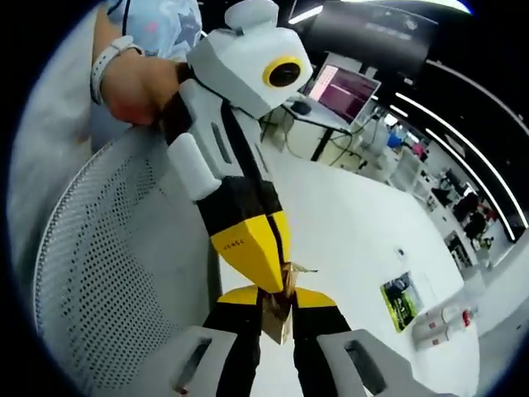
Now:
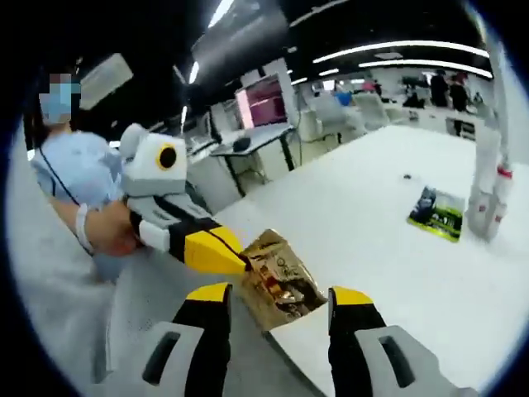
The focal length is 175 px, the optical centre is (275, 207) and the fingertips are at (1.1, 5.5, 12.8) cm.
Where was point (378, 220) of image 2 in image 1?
[363, 268]
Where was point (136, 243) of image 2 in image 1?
[152, 124]
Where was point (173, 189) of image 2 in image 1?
[251, 110]
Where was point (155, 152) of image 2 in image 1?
[277, 56]
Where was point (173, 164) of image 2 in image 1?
[281, 85]
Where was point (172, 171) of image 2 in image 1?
[271, 91]
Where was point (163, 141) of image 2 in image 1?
[296, 53]
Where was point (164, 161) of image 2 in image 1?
[274, 74]
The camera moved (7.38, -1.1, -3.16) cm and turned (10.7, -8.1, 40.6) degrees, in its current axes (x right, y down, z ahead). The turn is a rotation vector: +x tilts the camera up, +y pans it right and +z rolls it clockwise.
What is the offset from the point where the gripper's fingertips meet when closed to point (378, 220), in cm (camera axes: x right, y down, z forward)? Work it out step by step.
In image 1: (363, 268)
Lens distortion: too large to triangulate
Estimated depth ≈ 28.8 cm
Right of the camera ≈ 19.2 cm
Down from the camera ≈ 2.5 cm
From the fingertips = (right, down, depth) - fingertips = (19.2, 2.5, 28.8) - (1.1, 5.5, 12.8) = (18.1, -3.0, 16.0) cm
Would closing now pinch that exact spot? no
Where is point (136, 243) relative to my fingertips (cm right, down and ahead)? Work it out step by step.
In image 1: (152, 124)
Lens distortion: too large to triangulate
Estimated depth ≈ 17.7 cm
Right of the camera ≈ -18.7 cm
Down from the camera ≈ 4.9 cm
From the fingertips = (right, down, depth) - fingertips = (-18.7, 4.9, 17.7) - (1.1, 5.5, 12.8) = (-19.8, -0.6, 4.9) cm
Would closing now pinch that exact spot? no
